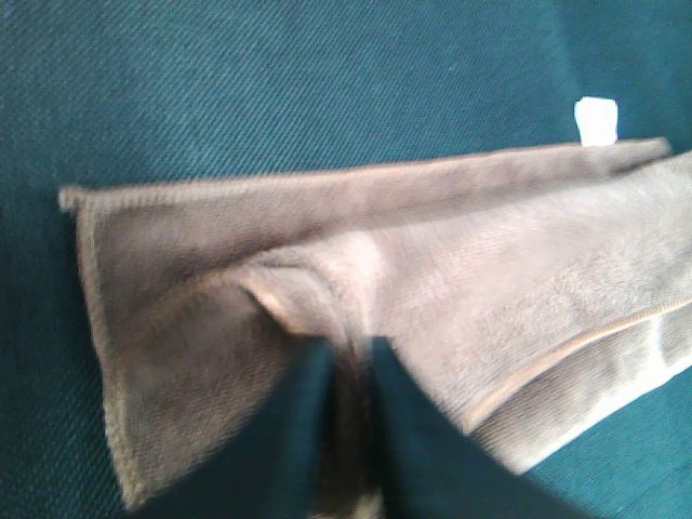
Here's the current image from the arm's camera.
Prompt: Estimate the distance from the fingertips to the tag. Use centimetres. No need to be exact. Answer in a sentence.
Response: That's about 26 cm.

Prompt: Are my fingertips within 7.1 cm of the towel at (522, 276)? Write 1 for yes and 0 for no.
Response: 0

